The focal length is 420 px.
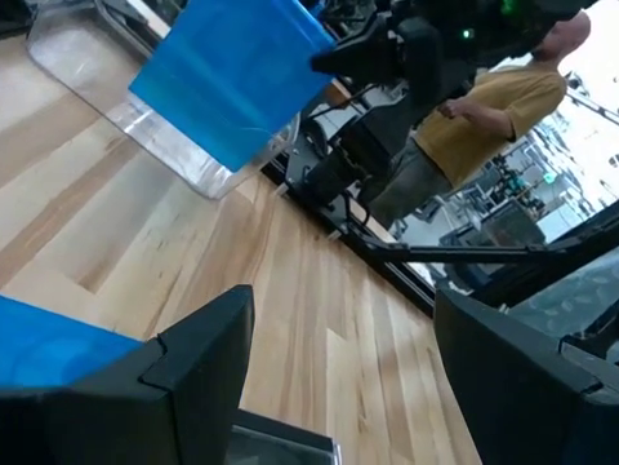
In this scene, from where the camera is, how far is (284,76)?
38.0 cm

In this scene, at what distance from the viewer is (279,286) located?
17.70 inches

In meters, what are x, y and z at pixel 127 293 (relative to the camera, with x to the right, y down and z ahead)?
(-0.131, 0.044, 0.301)

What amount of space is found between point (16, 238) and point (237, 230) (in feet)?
0.727

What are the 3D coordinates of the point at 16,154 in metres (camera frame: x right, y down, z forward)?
(-0.214, -0.057, 0.305)

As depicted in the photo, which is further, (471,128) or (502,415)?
(471,128)

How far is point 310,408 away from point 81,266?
220mm

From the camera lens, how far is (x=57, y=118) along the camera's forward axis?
1.178ft

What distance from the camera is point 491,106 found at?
66.38 inches

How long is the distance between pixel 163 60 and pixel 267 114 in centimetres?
9.5

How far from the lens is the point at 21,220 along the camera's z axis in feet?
0.901

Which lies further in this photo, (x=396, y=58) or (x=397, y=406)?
(x=397, y=406)

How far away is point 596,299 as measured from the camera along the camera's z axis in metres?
2.185

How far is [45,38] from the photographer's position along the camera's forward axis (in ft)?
1.353

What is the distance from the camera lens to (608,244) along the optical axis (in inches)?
24.87

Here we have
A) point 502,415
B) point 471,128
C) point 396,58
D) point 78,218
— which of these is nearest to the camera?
point 502,415

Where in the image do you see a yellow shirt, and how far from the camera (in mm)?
(467,142), 1751 mm

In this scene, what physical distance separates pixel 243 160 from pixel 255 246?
0.123 m
